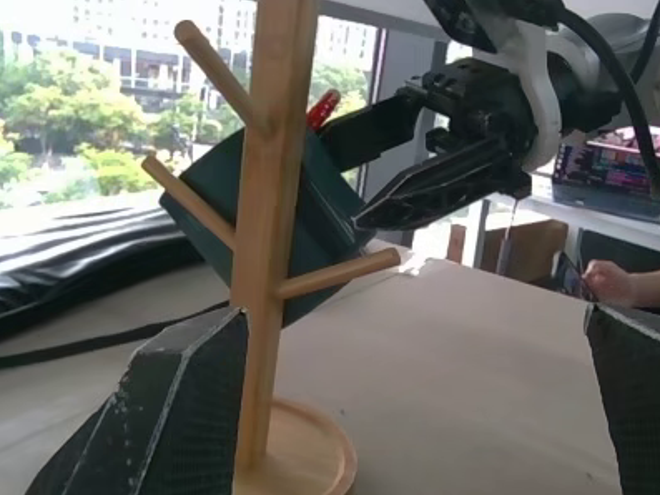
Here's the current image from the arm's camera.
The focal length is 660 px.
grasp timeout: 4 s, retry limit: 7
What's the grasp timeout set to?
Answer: 4 s
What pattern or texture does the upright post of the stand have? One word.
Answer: Woodgrain
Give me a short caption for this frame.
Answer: Robot arm beside a wooden peg stand
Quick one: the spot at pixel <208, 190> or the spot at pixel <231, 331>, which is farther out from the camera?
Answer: The spot at pixel <208, 190>
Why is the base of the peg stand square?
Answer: It isn't square, the base is round.
